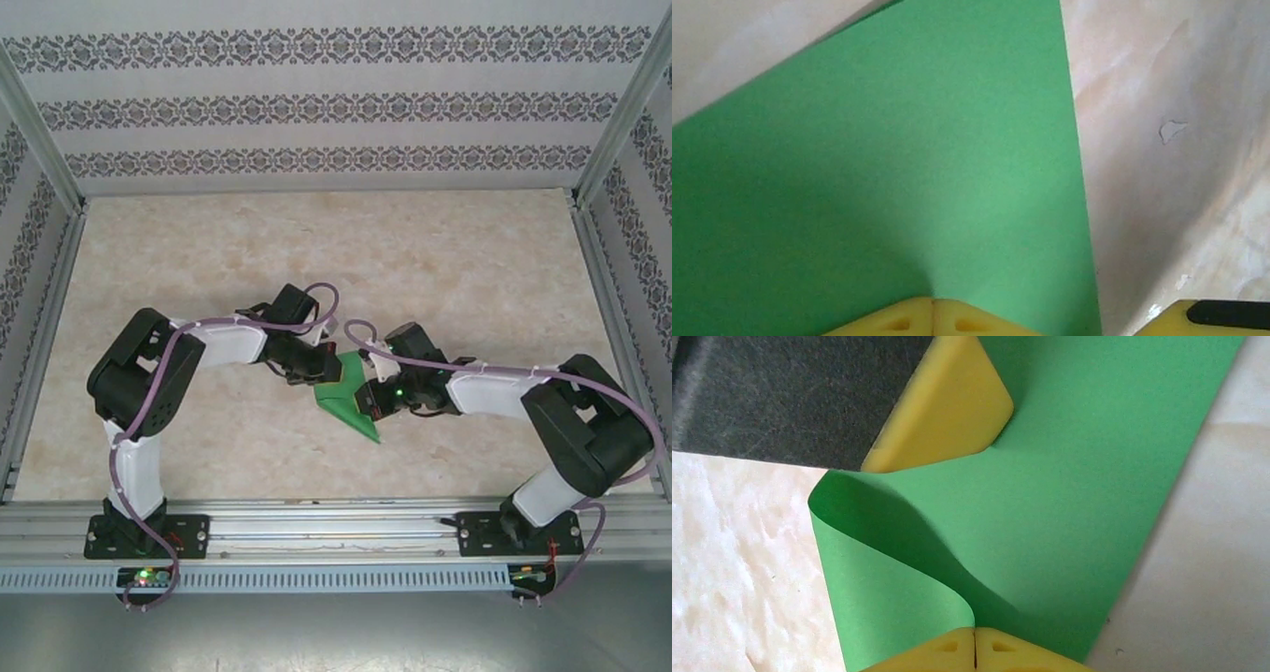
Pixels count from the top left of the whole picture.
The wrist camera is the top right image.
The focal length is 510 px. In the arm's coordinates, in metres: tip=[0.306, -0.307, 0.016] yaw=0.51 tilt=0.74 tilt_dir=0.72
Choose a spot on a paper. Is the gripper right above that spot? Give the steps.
Paper: pixel (847, 189)
Spot straight below the gripper: (928, 323)
Offset right in the image ≈ -0.017 m
Offset up in the image ≈ 0.033 m
Image right, in the arm's axes = (cos(yaw), sin(yaw)) = (cos(0.51), sin(0.51)) = (0.873, 0.488)
Image up, in the arm's axes = (-sin(yaw), cos(yaw)) = (-0.488, 0.873)
Move = offset right × image right + offset up × image up = -0.017 × (0.873, 0.488) + 0.033 × (-0.488, 0.873) = (-0.031, 0.021) m
Goal = tip + move = (0.306, -0.307) + (-0.031, 0.021) = (0.275, -0.286) m
Distance to move = √((-0.031)² + 0.021²) = 0.037 m
Lined up (within 0.02 m)? 0.037 ≥ 0.02, so no
